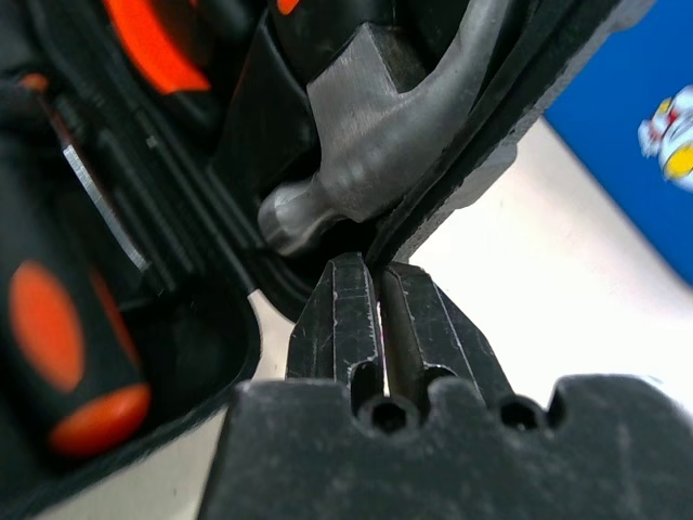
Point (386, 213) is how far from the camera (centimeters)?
Its depth is about 10.7 cm.

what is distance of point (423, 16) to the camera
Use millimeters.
92 mm from the camera.

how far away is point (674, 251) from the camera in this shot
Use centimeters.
I'd estimate 34.9 cm.

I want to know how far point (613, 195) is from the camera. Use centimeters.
Looks like 37.6 cm.

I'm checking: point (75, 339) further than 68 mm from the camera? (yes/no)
Yes.

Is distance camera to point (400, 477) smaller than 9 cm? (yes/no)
Yes.

